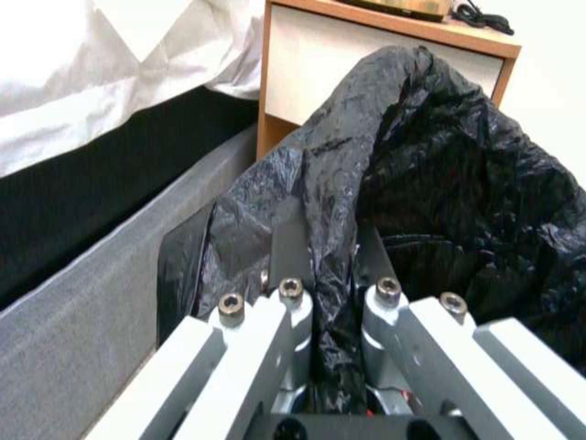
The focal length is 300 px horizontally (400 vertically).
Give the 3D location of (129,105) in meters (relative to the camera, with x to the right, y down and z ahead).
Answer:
(-0.191, -0.100, 0.346)

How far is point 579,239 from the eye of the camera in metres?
0.171

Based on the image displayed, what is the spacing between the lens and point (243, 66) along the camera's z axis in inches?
23.18

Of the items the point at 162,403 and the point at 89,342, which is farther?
the point at 89,342

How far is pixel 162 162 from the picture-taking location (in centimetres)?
48.9

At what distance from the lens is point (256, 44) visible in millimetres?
583

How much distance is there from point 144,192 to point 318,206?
0.432 m

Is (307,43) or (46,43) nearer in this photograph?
(46,43)

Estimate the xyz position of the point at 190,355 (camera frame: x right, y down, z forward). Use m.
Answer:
(-0.025, 0.025, 0.074)

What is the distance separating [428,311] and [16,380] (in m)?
0.424

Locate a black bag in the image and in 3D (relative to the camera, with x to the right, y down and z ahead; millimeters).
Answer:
(464,183), at (103, -16, 177)

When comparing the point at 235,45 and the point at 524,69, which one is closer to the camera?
the point at 235,45

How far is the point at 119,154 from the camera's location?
16.04 inches

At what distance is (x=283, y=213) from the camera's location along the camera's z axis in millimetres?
130

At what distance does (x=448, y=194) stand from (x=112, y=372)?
487 millimetres

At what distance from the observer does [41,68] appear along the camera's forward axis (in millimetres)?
244

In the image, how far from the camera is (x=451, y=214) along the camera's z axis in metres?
0.183

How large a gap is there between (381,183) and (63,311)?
38.5 cm
